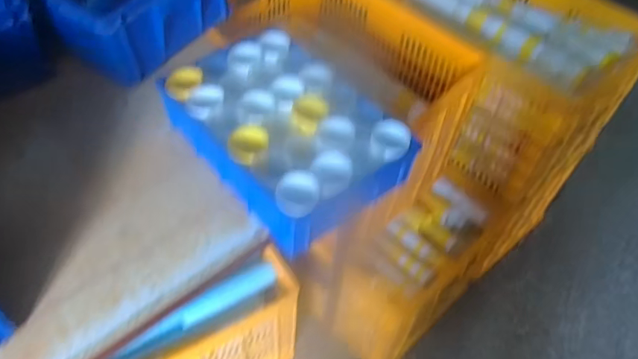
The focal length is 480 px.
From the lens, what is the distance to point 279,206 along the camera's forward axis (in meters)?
0.688

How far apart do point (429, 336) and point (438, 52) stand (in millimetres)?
816

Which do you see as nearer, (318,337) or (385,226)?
(385,226)

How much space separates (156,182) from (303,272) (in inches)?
22.92

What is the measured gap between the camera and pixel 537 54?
116.6 centimetres

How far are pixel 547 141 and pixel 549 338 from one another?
2.185ft

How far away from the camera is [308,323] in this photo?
135.7 cm

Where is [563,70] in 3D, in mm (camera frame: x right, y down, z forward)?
(572, -256, 1128)

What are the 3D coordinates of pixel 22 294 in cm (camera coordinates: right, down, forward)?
(-41.5, 16.1, 67.6)

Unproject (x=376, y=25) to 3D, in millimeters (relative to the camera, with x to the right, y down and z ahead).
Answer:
(153, -407, 1275)

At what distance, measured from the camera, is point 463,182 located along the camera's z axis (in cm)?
136.7

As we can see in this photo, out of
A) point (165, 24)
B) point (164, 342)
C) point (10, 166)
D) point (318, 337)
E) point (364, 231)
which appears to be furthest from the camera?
point (318, 337)

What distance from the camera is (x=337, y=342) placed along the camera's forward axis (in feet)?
4.325

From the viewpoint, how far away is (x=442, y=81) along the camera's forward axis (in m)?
1.203

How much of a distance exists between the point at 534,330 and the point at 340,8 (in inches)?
43.49

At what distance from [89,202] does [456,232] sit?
36.03 inches

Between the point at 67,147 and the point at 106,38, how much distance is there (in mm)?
210

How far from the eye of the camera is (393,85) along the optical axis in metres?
1.283

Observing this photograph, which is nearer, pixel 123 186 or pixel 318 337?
pixel 123 186

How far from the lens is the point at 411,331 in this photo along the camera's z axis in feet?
4.069

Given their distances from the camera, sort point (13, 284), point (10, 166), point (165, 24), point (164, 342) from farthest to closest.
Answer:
point (164, 342), point (165, 24), point (10, 166), point (13, 284)

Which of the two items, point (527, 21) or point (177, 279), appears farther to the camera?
point (527, 21)

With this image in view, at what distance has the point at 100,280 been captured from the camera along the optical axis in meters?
0.704
